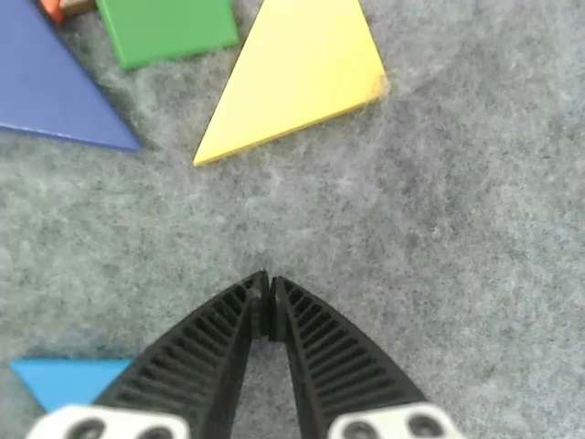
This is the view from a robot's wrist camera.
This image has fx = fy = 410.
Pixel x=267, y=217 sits 135 mm from the camera.
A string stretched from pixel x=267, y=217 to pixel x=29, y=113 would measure 72 mm.
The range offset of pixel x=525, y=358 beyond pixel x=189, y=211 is 32 mm.
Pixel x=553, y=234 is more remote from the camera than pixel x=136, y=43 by 44 mm.
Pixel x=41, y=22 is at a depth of 111 mm.
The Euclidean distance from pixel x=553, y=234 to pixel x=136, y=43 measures 164 mm.
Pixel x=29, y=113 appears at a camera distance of 110 mm.
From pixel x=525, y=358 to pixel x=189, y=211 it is 138 mm.
